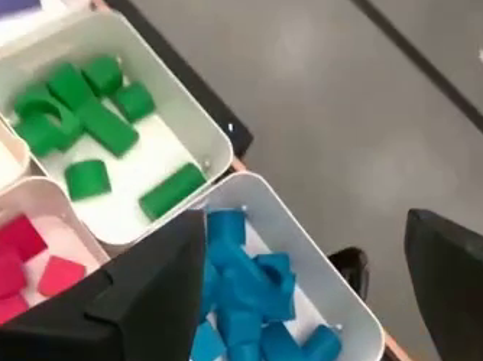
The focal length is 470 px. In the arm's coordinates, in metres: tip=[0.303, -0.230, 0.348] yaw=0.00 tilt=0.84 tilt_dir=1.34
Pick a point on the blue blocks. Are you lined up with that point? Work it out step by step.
Blue blocks: at (250, 308)
Going straight down, the gripper lands at: (173, 343)
Error right in the picture ≈ 0.063 m
Error up in the picture ≈ 0.029 m
Picture right, in the arm's axes = (cos(yaw), sin(yaw)) = (cos(0.00), sin(0.00)) = (1.000, 0.000)
Picture up, in the arm's axes = (-sin(yaw), cos(yaw)) = (0.000, 1.000)
Move = error right · picture right + error up · picture up = 0.063 · (1.000, 0.000) + 0.029 · (0.000, 1.000) = (0.063, 0.029) m
Goal = tip + move = (0.303, -0.230) + (0.063, 0.029) = (0.366, -0.201) m
Distance to move = √(0.063² + 0.029²) = 0.069 m
Lined up (within 0.02 m)? 0.069 ≥ 0.02, so no
